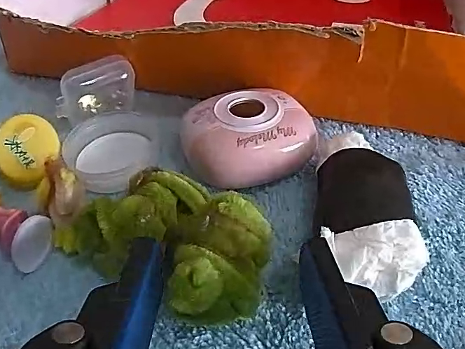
If the robot picked up the yellow lid at pixel (27, 144), which horizontal direction would it need to carry it to reach the pink round case at pixel (249, 137)? Right
Compared to the yellow lid at pixel (27, 144), is the cardboard box at pixel (455, 83) more to the left or to the right in this photo? Right
Does the pink round case at pixel (249, 137) come in wider than 3 cm? Return a boolean. True
